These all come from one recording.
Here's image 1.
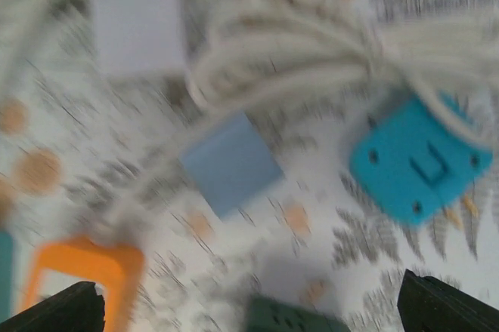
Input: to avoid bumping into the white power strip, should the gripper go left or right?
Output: Right
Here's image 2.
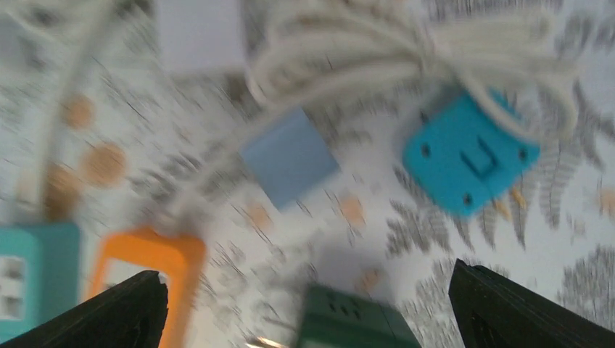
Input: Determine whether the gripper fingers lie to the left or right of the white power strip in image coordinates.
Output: Right
